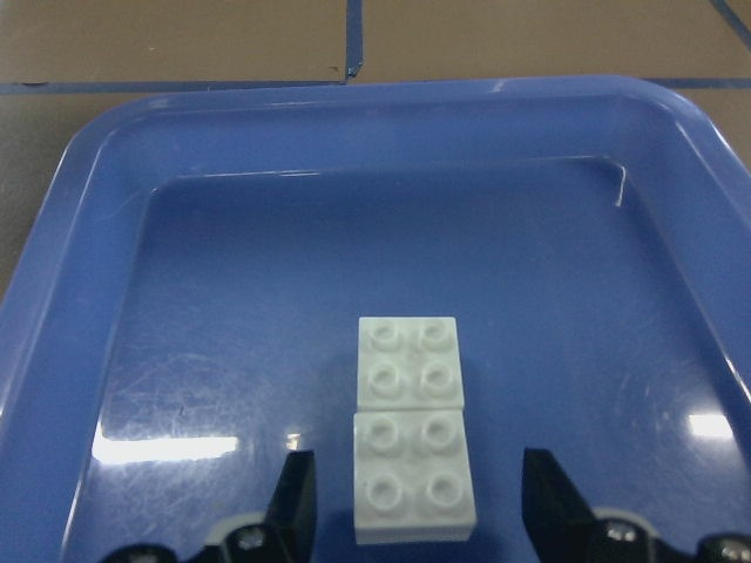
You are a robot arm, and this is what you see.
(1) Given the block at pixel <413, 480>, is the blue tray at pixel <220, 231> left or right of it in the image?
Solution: Left
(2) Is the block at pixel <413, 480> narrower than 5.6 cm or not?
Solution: Yep
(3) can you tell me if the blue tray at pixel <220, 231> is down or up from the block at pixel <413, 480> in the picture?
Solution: Up
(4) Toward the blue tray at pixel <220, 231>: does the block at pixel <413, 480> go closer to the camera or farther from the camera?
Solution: Farther
